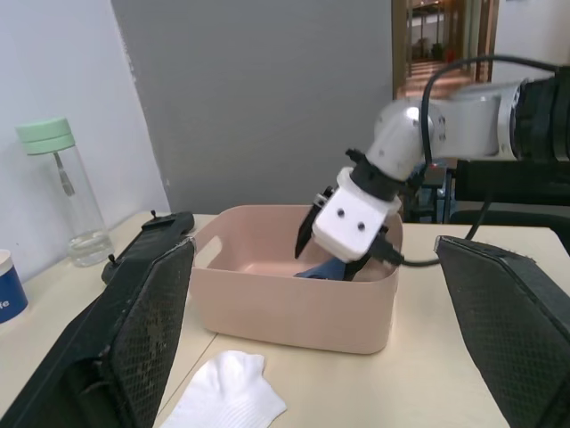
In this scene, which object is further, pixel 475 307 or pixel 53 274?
pixel 53 274

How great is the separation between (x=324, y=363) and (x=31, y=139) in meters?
0.518

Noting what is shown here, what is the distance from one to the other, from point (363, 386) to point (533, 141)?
0.244 m

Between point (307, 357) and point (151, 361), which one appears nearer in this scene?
point (151, 361)

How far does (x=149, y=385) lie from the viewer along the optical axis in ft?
0.223

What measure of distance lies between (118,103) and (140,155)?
4.62 inches

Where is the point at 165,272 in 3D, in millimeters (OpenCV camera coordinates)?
(-26, 13, 76)

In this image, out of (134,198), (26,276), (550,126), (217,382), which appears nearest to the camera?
(550,126)

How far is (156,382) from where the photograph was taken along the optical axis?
71mm

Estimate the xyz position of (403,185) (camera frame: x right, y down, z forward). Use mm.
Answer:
(104, -24, 311)

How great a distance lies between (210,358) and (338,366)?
13.4 cm

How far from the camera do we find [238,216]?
1.612 feet

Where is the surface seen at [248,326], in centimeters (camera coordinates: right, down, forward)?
(-3.8, 11.8, 37.1)

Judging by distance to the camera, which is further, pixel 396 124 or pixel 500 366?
pixel 396 124

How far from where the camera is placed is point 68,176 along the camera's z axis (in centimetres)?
57.4

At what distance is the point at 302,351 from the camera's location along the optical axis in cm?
36.5

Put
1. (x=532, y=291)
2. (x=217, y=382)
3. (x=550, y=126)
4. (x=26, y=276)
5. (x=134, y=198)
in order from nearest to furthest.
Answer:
(x=532, y=291) < (x=550, y=126) < (x=217, y=382) < (x=26, y=276) < (x=134, y=198)

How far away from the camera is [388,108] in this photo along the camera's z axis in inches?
12.23

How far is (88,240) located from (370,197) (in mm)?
514

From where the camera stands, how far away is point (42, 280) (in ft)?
1.912

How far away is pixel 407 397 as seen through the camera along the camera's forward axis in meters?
0.302

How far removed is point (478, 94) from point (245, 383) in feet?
1.040

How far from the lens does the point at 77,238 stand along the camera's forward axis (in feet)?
1.983
